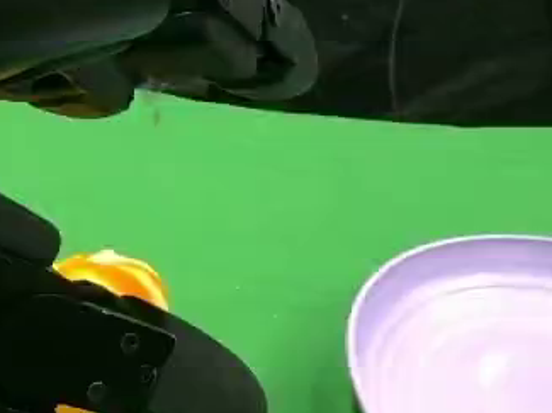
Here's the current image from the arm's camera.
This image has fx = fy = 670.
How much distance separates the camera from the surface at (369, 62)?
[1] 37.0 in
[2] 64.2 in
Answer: [1] 37.0 in
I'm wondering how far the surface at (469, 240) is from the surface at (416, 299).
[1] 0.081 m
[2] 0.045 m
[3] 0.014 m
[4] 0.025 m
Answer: [2] 0.045 m
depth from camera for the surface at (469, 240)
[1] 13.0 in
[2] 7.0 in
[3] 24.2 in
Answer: [1] 13.0 in
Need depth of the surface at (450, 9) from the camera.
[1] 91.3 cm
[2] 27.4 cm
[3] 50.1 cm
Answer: [1] 91.3 cm
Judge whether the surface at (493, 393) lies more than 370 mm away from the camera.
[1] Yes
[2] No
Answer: [2] No
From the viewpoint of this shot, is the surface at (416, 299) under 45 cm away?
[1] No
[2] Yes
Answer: [2] Yes
